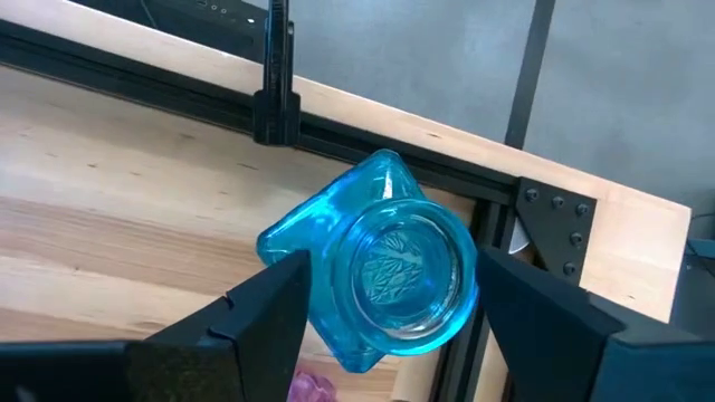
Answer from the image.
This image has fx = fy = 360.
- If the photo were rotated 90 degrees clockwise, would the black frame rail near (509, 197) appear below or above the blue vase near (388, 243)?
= below
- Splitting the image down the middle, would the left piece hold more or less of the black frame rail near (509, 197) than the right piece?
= less
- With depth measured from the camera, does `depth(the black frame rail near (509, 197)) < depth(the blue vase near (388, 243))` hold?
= no
